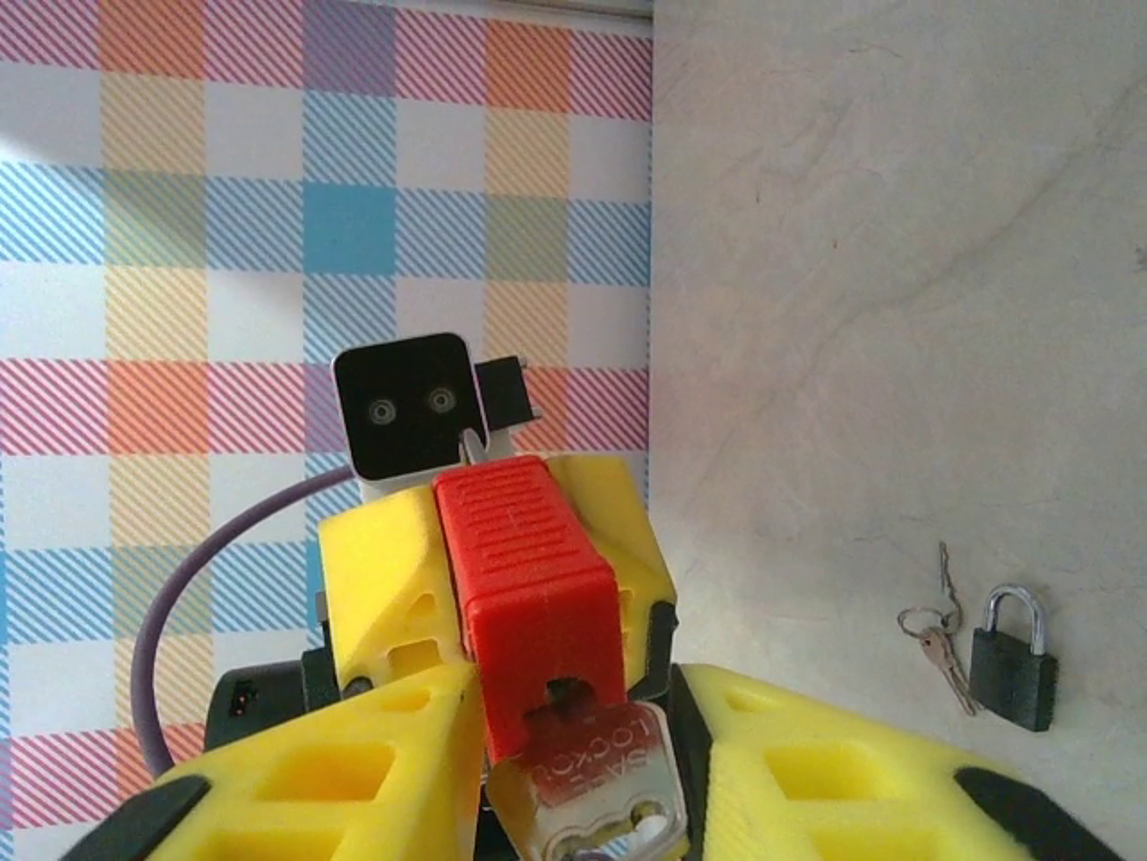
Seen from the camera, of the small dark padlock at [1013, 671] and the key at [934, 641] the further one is the key.
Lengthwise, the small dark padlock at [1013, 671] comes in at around 5.1 cm.
